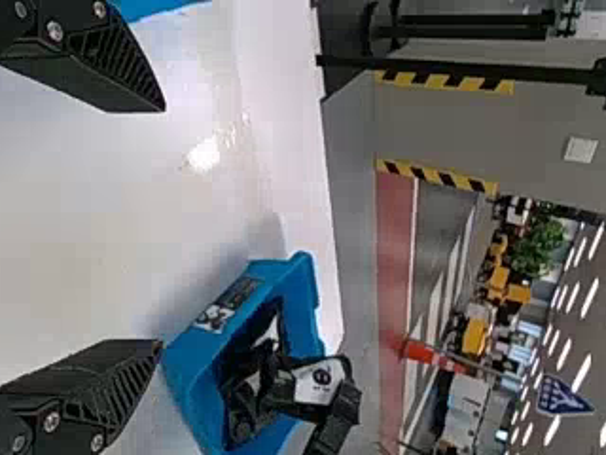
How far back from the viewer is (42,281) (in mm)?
325

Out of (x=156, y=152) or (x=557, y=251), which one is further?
(x=557, y=251)

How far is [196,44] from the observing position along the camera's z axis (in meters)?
0.392

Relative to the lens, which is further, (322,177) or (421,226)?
(421,226)

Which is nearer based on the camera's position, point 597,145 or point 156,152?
point 156,152

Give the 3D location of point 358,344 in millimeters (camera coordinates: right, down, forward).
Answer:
(464, 968, 3396)

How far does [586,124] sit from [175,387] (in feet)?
7.594

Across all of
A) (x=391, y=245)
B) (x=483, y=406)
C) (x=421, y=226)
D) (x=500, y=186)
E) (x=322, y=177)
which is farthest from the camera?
(x=483, y=406)

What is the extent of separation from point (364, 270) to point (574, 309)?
5.936 meters

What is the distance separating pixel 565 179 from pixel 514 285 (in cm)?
700.2

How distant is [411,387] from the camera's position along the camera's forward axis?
19.008ft

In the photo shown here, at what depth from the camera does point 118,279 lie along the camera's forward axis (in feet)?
1.266

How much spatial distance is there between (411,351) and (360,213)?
260.5 centimetres

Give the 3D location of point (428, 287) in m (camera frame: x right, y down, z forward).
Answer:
(1.590, 0.754, 5.141)

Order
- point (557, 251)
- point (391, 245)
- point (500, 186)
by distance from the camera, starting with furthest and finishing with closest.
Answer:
point (557, 251), point (391, 245), point (500, 186)

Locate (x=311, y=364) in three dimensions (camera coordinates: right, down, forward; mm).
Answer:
(9, 149, 444)

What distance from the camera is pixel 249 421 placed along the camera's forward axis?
567 mm

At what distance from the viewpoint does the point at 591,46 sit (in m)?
2.244

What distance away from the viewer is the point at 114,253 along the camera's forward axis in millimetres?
375

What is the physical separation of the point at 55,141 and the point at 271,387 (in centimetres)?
31.4

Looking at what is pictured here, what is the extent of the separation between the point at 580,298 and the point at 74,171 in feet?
27.834

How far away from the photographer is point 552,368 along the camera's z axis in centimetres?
703.4

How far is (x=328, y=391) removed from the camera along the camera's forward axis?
1.441 ft
